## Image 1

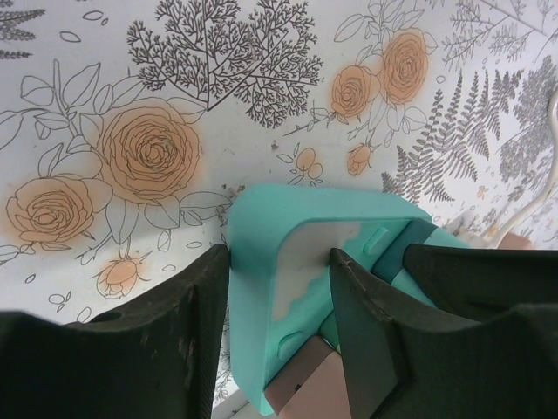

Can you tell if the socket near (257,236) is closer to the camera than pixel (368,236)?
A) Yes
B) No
A
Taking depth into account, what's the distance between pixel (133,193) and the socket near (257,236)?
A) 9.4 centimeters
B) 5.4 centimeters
B
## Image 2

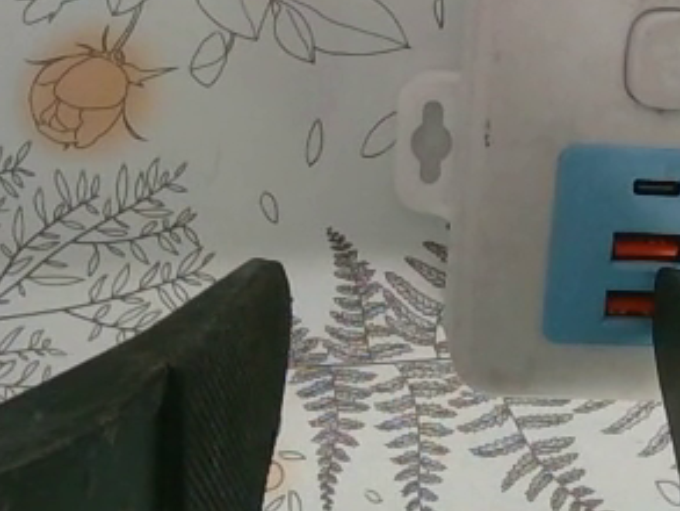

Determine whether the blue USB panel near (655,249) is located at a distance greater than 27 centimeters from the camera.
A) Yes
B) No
B
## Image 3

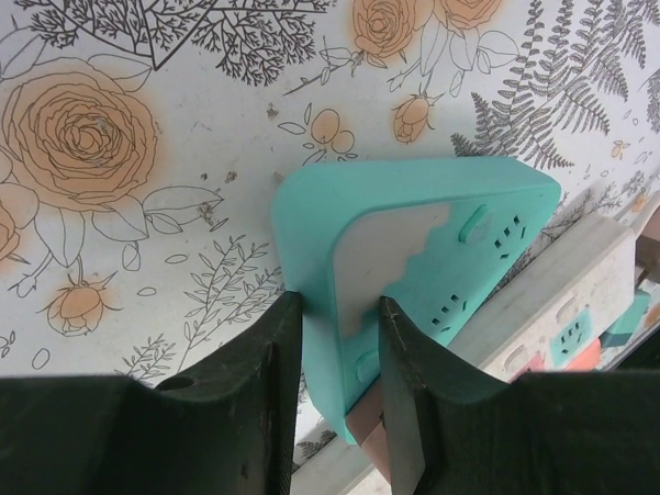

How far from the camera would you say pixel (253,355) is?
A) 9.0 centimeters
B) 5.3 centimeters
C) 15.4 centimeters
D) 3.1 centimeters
A
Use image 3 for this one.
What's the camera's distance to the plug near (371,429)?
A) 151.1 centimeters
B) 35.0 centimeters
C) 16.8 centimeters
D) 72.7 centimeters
C
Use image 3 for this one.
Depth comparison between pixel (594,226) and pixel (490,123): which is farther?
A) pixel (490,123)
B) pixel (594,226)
B
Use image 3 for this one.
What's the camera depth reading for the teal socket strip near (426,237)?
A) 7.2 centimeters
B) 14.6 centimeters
B
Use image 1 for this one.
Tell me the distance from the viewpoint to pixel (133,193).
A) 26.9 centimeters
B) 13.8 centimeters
B
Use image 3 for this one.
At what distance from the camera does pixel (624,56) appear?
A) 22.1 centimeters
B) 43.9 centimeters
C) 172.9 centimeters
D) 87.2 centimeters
A
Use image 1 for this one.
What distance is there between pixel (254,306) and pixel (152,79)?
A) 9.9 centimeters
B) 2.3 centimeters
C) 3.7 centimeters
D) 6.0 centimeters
A
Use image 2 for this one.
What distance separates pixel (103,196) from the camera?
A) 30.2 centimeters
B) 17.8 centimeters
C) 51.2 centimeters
B
